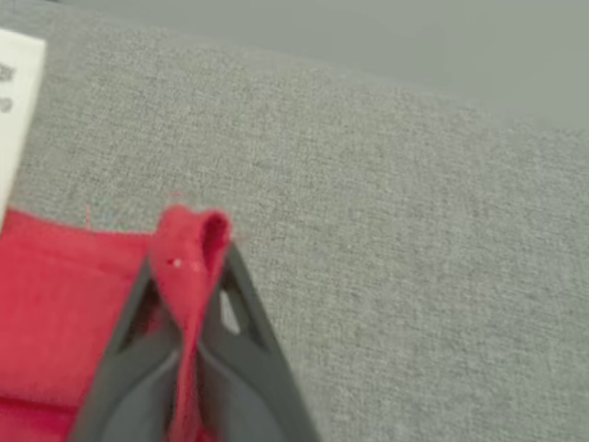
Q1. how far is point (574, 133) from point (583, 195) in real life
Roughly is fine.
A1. Around 51 mm.

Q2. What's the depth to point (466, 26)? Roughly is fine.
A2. About 584 mm from the camera.

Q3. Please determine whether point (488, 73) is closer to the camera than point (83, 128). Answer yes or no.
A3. no

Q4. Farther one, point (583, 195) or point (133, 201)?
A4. Point (583, 195) is the more distant one.

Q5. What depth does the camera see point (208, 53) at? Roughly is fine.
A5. Depth: 280 mm.

